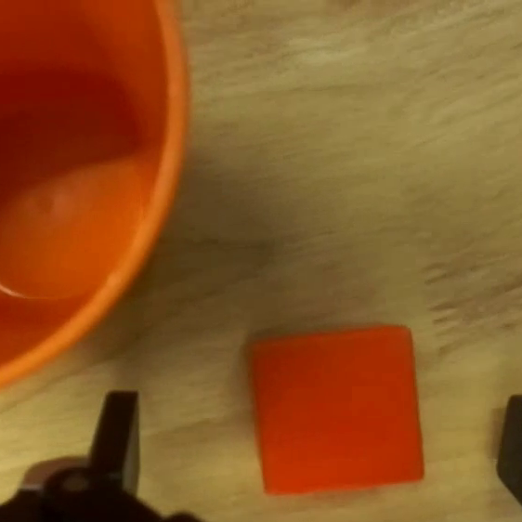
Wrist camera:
Operator: Could you tell me the width of the red cubic block located at (338, 411), in m? Round it.
Robot: about 0.03 m
Operator: What is the distance between the camera and the red cubic block located at (338, 411), in m? Round it.
Robot: about 0.14 m
